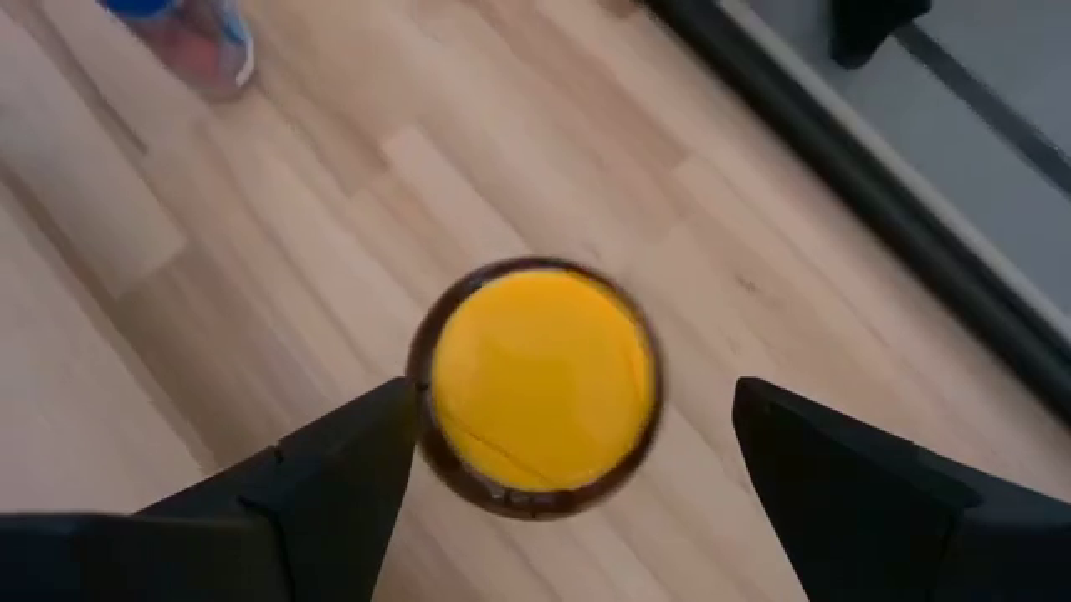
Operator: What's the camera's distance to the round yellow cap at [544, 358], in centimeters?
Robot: 11.5 cm
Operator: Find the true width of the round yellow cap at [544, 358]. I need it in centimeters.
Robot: 4.7 cm
